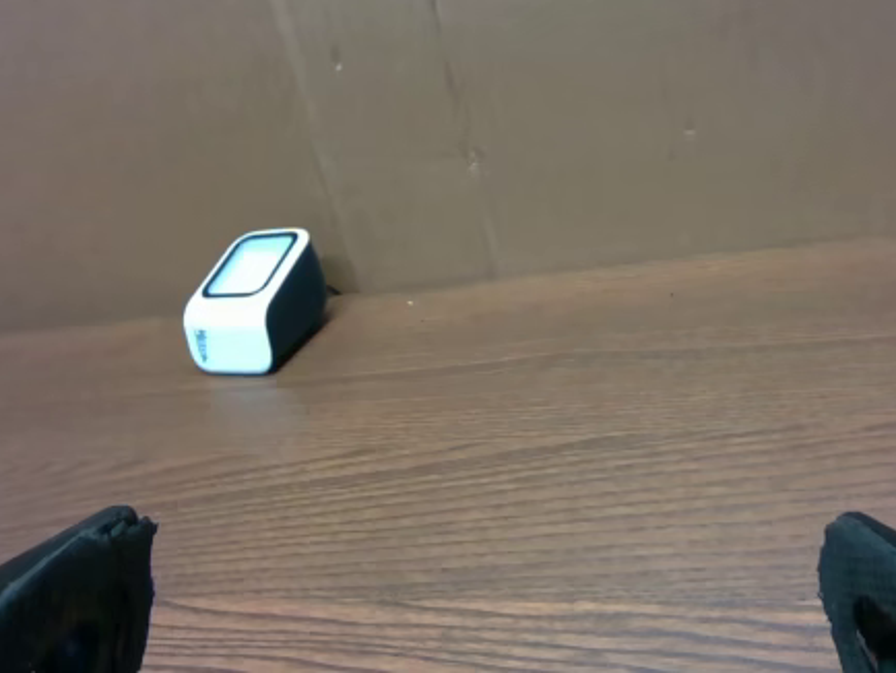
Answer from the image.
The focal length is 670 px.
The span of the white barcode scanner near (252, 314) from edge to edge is 11.6 centimeters.
